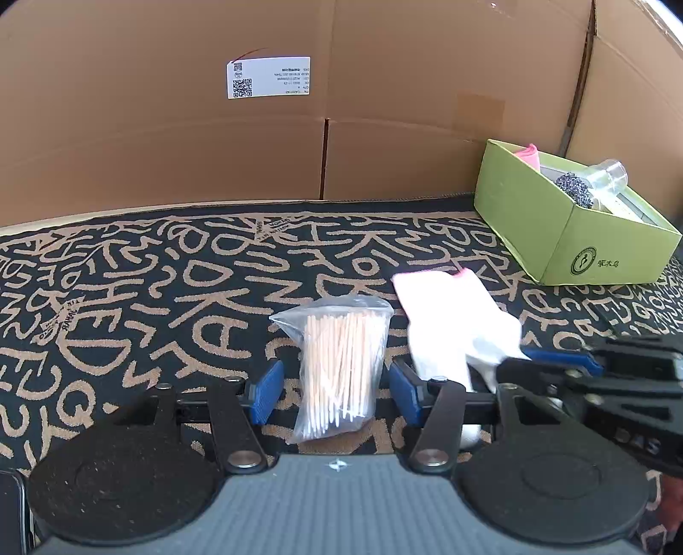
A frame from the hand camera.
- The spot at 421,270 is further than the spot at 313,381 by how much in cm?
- roughly 10.3 cm
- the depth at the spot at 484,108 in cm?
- roughly 29.0 cm
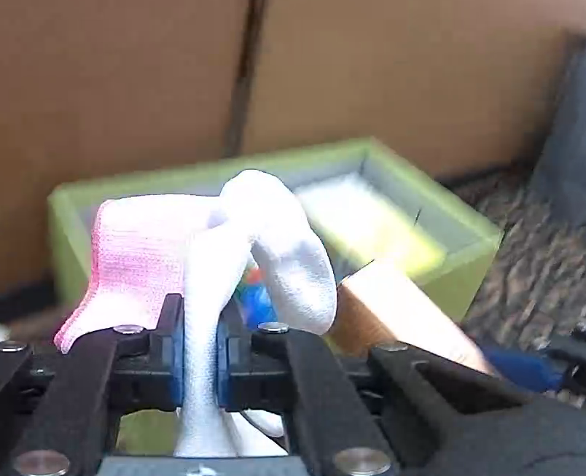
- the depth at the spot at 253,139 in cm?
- roughly 41.6 cm
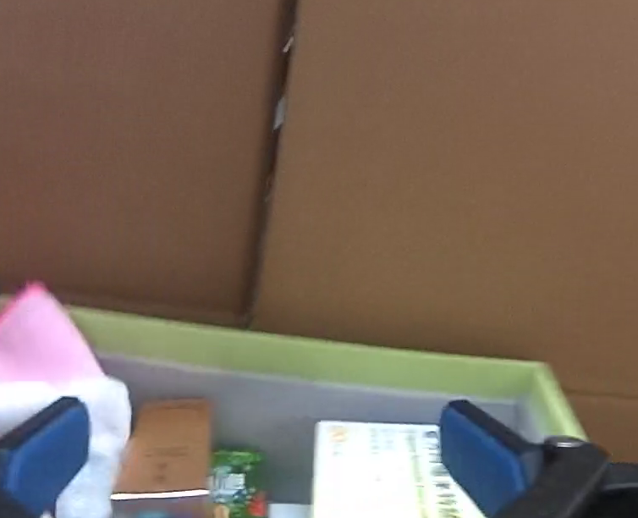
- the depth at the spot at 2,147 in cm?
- roughly 24.3 cm
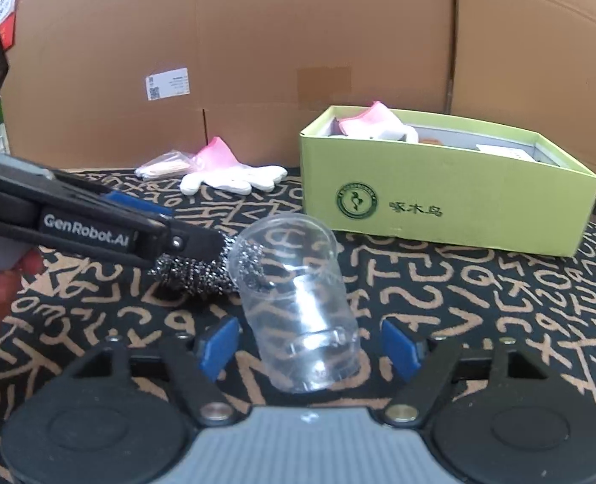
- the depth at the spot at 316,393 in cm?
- roughly 14.2 cm
